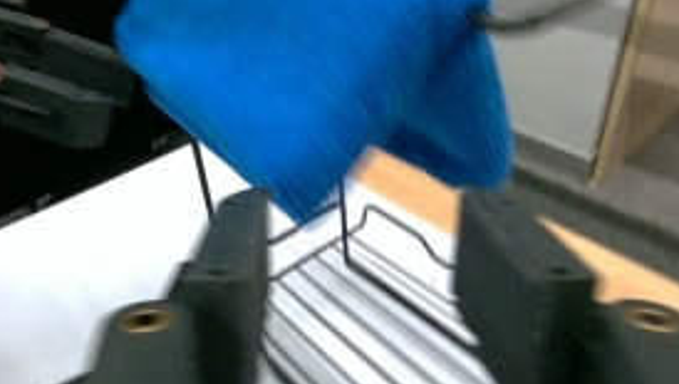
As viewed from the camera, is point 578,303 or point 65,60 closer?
point 578,303

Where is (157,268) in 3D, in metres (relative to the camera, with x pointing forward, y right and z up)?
(0.452, -0.155, -0.065)

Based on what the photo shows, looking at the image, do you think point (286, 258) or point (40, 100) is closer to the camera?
point (40, 100)

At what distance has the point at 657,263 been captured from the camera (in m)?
1.264

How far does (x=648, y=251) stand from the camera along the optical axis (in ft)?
4.258

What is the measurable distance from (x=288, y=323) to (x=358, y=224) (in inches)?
4.35

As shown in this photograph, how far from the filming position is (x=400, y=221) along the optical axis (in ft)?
1.552

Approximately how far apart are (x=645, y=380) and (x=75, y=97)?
8.30 inches

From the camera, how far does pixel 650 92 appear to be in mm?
1483

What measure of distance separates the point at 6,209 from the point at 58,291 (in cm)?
120.0

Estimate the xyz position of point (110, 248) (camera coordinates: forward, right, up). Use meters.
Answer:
(0.477, -0.207, -0.051)

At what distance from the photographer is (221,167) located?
1.889ft

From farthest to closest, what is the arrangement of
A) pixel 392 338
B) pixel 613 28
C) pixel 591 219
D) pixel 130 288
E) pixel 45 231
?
pixel 591 219, pixel 613 28, pixel 45 231, pixel 130 288, pixel 392 338

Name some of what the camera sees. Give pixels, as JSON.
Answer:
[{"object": "cloth", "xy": [313, 58]}]

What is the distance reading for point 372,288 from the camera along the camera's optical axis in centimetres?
42.3

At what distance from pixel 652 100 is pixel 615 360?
170.2cm

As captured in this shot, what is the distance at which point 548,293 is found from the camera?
0.229 feet

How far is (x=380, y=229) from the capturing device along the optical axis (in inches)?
18.90
